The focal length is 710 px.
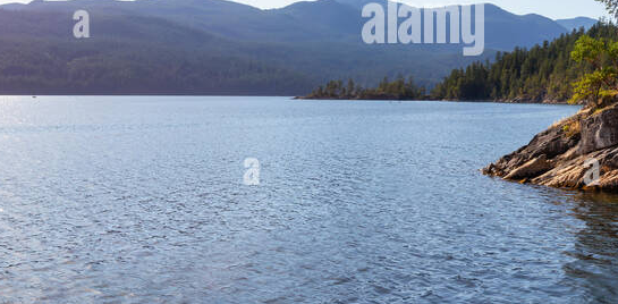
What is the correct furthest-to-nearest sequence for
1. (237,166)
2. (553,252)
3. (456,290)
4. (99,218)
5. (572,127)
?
(237,166) → (572,127) → (99,218) → (553,252) → (456,290)

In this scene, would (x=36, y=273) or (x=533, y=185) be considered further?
(x=533, y=185)

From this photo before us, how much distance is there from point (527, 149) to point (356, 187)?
13669 mm

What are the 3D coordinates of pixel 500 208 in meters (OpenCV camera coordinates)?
(10.07, 2.95, 36.29)

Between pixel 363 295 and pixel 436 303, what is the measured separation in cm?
242

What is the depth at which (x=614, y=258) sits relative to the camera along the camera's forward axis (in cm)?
2490

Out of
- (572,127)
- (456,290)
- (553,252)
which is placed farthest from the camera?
(572,127)

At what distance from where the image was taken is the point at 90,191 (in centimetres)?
4757

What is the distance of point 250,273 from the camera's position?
25.7 m

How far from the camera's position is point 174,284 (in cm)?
2469

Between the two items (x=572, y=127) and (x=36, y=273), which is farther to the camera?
(x=572, y=127)

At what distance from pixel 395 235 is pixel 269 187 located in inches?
681

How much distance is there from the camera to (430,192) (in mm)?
42994

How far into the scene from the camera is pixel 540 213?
112 feet

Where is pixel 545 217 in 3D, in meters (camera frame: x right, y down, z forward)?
(11.47, 3.19, 33.24)

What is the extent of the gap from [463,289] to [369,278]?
3.46 m

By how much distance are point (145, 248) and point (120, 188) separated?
748 inches

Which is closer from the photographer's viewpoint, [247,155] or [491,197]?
[491,197]

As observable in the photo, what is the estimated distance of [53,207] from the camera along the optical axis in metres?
41.5

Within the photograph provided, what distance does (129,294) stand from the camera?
23.7m

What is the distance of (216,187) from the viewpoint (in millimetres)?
47867

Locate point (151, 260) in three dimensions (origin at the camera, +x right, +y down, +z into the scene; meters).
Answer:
(-5.64, 3.93, 28.18)

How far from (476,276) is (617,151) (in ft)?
71.7
